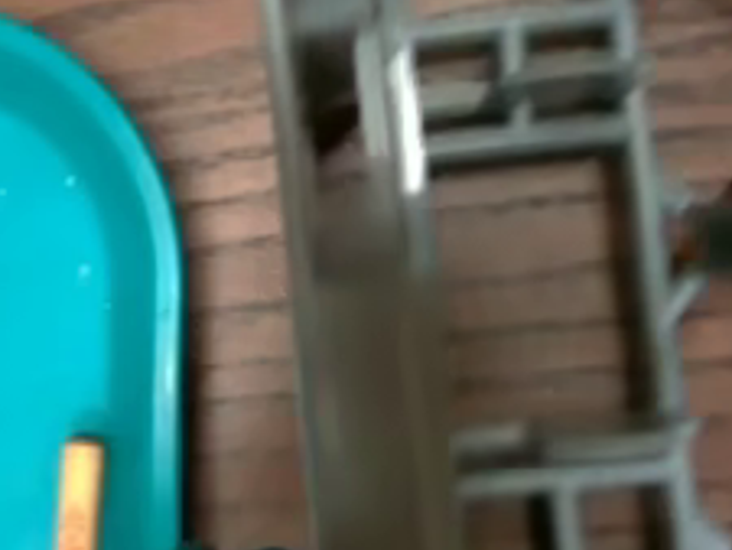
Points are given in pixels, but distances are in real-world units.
### How far apart, point to point, are the point at column 603, row 21 and the point at column 678, row 245?
~1.5 inches

### What is the distance between the camera and the point at column 678, row 245?
~7.0 inches

### Q: distance between the point at column 255, row 24 and the point at column 27, row 401?
~3.1 inches

### What's the distance between the point at column 626, row 56 and the point at column 538, row 203?
~1.1 inches

### Does the point at column 593, row 183 sit beyond the 10 inches mark from the camera? (Y/N)
N

